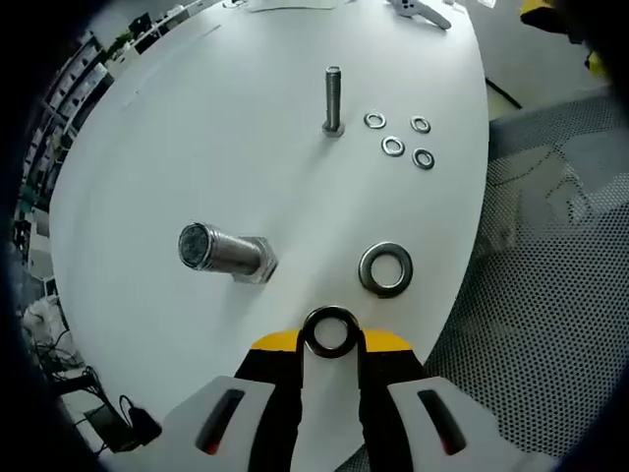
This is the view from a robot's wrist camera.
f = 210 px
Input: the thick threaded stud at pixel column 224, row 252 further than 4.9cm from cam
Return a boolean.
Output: True
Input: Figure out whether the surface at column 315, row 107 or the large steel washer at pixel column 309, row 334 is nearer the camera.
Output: The large steel washer at pixel column 309, row 334
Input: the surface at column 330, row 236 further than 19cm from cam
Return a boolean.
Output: False
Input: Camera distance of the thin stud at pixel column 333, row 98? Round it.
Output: About 11cm
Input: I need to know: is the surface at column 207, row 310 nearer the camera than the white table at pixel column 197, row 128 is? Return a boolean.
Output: True
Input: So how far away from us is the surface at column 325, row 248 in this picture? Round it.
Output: About 13cm
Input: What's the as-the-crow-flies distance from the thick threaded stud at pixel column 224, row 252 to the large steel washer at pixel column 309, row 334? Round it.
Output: About 8cm
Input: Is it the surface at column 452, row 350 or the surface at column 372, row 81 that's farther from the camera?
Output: The surface at column 372, row 81
